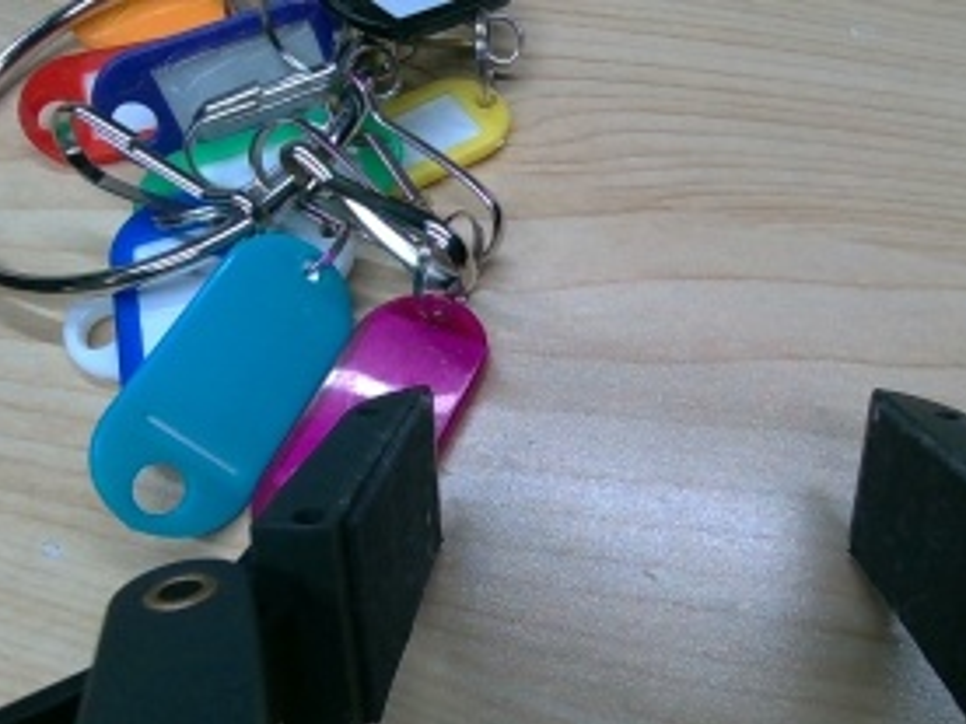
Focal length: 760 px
Across the image, toward the light blue tag at <197, 417>, which way does the pink tag at <421, 344> need to go? Left or right?
Left
Considering the gripper fingers open to 0.9 centimetres, is the light blue tag at <197, 417> narrow enough to fit between them? Reply YES or NO.
NO
